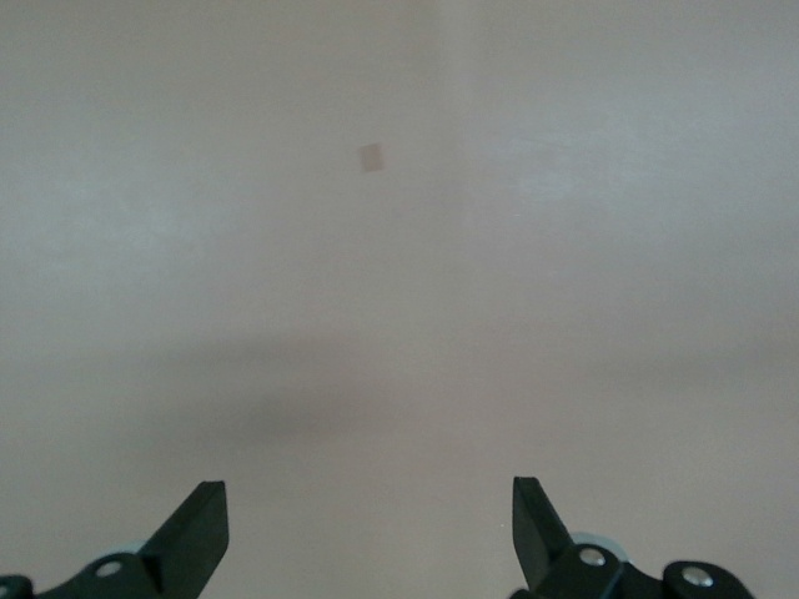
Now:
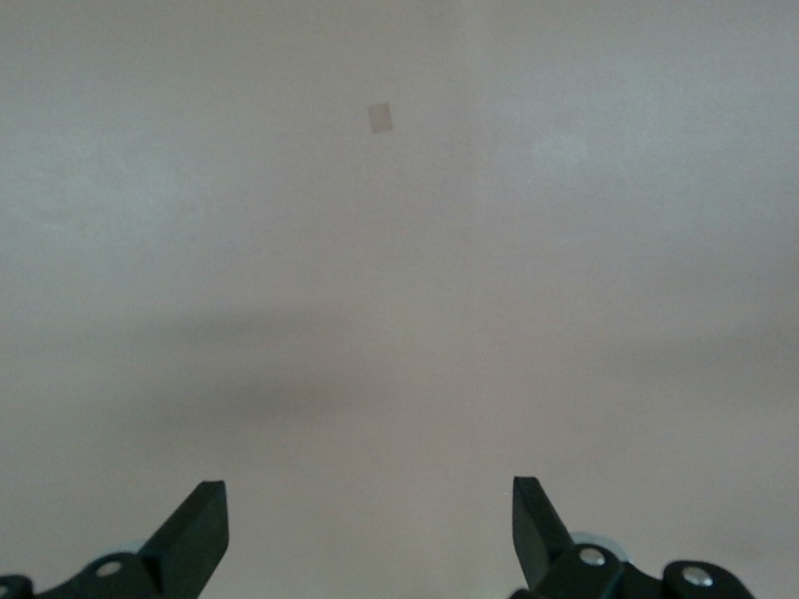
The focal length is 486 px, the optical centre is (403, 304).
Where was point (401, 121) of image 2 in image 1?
[391, 161]
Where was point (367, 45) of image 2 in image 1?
[358, 90]
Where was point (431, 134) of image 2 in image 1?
[420, 172]
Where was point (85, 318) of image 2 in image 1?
[88, 354]
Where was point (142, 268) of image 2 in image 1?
[143, 305]
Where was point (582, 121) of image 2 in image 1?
[566, 158]
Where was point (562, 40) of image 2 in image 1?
[544, 82]
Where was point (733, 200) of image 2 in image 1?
[717, 230]
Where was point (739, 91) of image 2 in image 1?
[717, 127]
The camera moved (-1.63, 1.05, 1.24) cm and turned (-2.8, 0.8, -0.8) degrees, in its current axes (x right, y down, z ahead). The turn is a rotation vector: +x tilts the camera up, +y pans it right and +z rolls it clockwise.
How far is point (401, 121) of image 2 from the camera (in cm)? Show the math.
In image 1: (391, 161)
Lens distortion: small
Corrected for the turn = (391, 161) rotated by (2.8, -0.8, 0.8) degrees = (386, 135)
Disparity in x = 386 - 401 = -15 px
Pixels from centre = 386 - 403 = -17 px
Depth = (focal length · move right - pixels from centre · move ahead) / disparity = (486 · (-1.63) - (-17) · 1.24) / (-15) = (-792.18 - (-21.08)) / (-15) = -771.1 / (-15) = 51.4 cm
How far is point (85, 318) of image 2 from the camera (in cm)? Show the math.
In image 1: (88, 354)
Lens distortion: small
Corrected for the turn = (88, 354) rotated by (2.8, -0.8, 0.8) degrees = (79, 326)
Disparity in y = 326 - 318 = 8 px, too small to triangulate
Depth ≈ 56.6 cm
